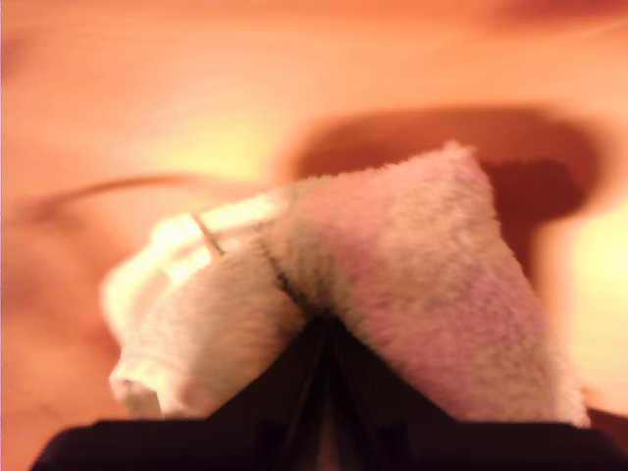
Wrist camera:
**Question:** Estimate the distance from the camera to point 433,354. I need it in cm.
**Answer:** ~10.2 cm

**Question:** Looking at this photo, what's the depth of point 434,76? I need it in cm.
**Answer:** ~11.8 cm

**Question:** What distance separates point 291,400 from the camera? I need it in cm.
**Answer:** ~8.5 cm

**Question:** Report the point-to-point distance between point 497,79 and point 434,76. I need it in cm.
**Answer:** ~1.6 cm

**Question:** Distance to point 78,315 exceeds distance to point 497,79 by how much? I need it in cm.
**Answer:** ~7.9 cm

**Question:** which is deeper point 342,362 or point 166,58
**Answer:** point 166,58

